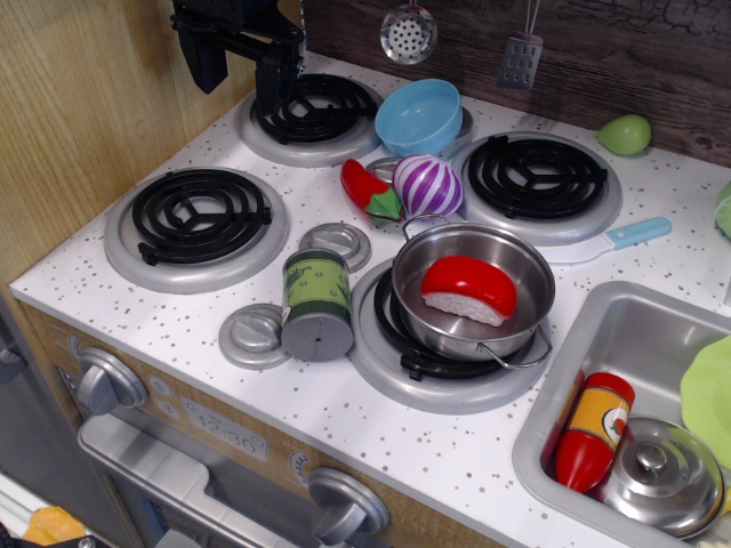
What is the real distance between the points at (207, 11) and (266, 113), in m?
0.076
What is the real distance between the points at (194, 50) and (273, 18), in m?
0.063
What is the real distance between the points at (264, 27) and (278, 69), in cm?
2.6
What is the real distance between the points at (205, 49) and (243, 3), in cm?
7.0
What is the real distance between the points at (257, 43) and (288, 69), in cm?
2.8
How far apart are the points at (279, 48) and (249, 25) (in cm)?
2.3
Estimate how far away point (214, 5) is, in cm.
43.6
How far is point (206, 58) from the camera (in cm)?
48.6
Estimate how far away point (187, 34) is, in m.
0.463
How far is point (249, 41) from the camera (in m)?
0.461
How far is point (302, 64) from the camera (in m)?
0.454
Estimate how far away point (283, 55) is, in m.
0.449
